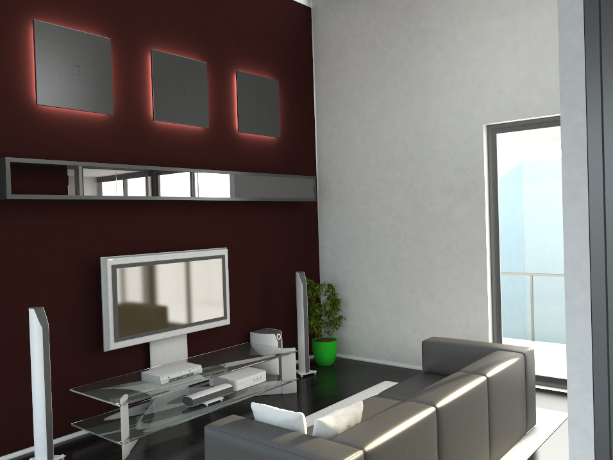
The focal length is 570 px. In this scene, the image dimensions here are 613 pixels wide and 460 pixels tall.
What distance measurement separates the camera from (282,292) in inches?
270

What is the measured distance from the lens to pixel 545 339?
5.73 meters

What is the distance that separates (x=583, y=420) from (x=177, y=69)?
17.1 feet

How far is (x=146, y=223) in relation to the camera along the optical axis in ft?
17.7

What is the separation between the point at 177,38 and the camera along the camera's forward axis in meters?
5.70

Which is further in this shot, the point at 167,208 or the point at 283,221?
the point at 283,221

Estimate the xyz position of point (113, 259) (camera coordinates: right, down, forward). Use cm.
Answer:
(-166, 25, 490)

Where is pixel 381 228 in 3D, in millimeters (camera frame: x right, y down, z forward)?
(901, -15, 6792)

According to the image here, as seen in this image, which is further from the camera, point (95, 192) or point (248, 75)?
point (248, 75)

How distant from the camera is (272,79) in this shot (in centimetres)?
668

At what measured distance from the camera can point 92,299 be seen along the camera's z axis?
495 cm

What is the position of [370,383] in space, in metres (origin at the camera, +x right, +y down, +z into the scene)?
(0.68, 1.63, 6.05)

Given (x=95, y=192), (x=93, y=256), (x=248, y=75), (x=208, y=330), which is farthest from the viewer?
(x=248, y=75)

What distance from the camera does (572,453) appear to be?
1.20 meters

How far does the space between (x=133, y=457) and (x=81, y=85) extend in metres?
3.05

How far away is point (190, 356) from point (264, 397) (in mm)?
857

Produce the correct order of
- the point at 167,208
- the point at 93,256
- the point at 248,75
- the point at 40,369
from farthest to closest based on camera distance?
the point at 248,75 → the point at 167,208 → the point at 93,256 → the point at 40,369

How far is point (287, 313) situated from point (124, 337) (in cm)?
237

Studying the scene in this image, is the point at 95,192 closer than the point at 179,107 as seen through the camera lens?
Yes

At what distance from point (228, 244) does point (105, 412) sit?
207 cm

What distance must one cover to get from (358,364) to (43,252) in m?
3.81

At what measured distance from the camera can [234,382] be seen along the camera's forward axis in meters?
5.45

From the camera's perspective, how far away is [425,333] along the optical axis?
6470mm
